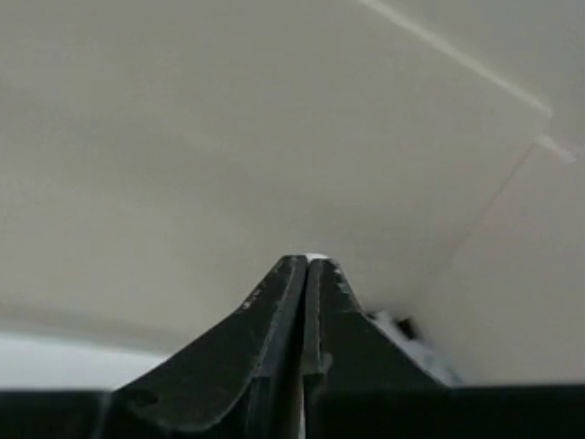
Q: Not the pixel distance, the real one: how far is the point at (30, 210) from the point at (361, 65)?
A) 41.1 centimeters
B) 57.7 centimeters
A: A)
Q: At what distance from the camera does the point at (217, 254) appear?
A) 370.9 centimeters
B) 754.4 centimeters
C) 182.4 centimeters
D) 89.7 centimeters
A: D)
Q: The point at (460, 245) is how far from the point at (217, 254)?
A) 40.9 centimeters
B) 57.4 centimeters
C) 29.1 centimeters
D) 80.7 centimeters
A: A)
Q: Estimate, in the real 3D scene, the distance from the point at (547, 136) to the point at (203, 188).
A) 19.7 centimeters
B) 52.6 centimeters
C) 32.2 centimeters
D) 85.9 centimeters
A: B)
Q: What's the depth to the point at (394, 25)?
A) 78.2 centimeters
B) 51.1 centimeters
A: A)
Q: Compute the depth of the point at (30, 210) in camera coordinates.
A) 36.6 centimeters
B) 75.7 centimeters
A: B)
Q: Who is nearer to the camera, the point at (361, 65) or the point at (460, 245)?
A) the point at (361, 65)
B) the point at (460, 245)
A: A)
Q: Figure out the depth difference between the point at (547, 136) and the closer point at (203, 188)
A) 8.2 centimeters
B) 35.4 centimeters
C) 17.1 centimeters
A: C)
